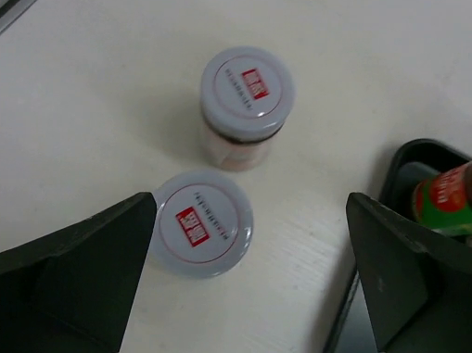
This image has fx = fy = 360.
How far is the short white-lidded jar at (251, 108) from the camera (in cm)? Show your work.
Actual size: about 5.8 cm
Endpoints: (201, 108), (291, 108)
Size in pixels = 291 - 201 = 90 px
Depth = focal length * actual size / size in pixels = 360 * 5.8 / 90 = 23.2 cm
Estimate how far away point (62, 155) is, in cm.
29.4
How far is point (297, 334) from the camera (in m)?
0.283
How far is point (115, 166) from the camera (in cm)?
29.8
